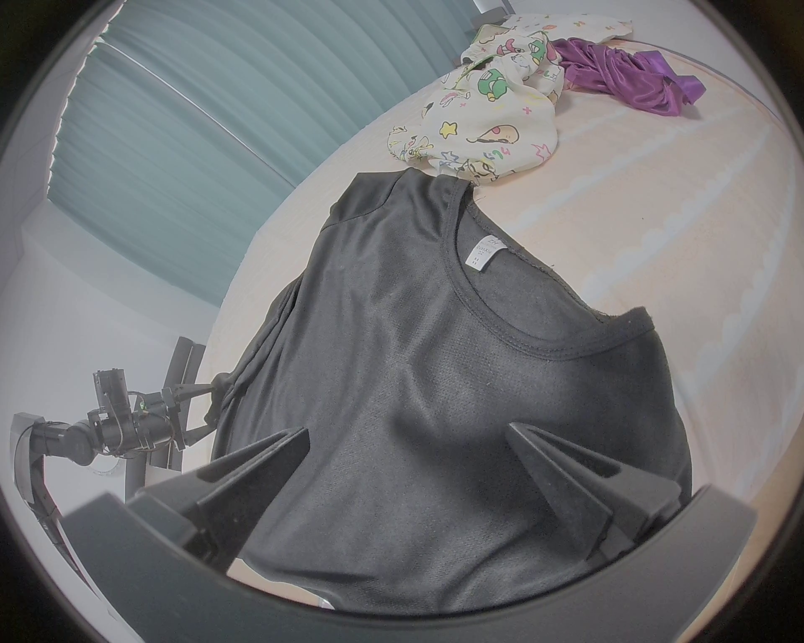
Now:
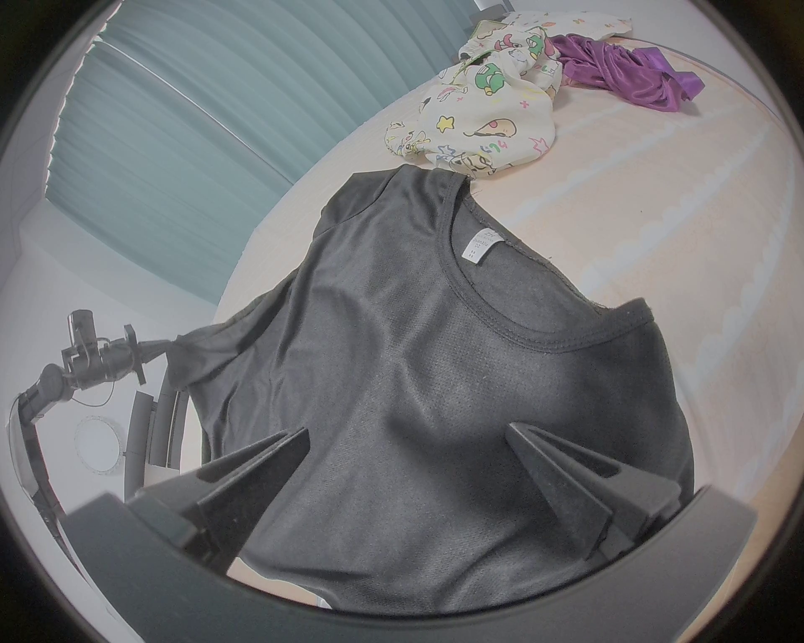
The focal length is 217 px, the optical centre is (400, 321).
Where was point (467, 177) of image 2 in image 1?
[471, 183]
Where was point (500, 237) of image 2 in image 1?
[503, 245]
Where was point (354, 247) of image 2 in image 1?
[358, 252]
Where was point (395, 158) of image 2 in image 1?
[399, 163]
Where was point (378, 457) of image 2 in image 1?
[383, 462]
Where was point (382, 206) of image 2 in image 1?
[385, 211]
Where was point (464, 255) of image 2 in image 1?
[467, 262]
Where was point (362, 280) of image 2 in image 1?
[368, 284]
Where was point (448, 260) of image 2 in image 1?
[453, 266]
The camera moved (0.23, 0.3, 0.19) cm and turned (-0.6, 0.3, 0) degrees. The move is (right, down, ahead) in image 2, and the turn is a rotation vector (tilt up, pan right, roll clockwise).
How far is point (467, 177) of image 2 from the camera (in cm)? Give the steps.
Same point in image 1: (471, 183)
Lens distortion: too large to triangulate
Estimated depth ≈ 17.7 cm
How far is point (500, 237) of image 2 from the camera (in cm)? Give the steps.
Same point in image 1: (503, 245)
Lens distortion: too large to triangulate
Estimated depth ≈ 14.4 cm
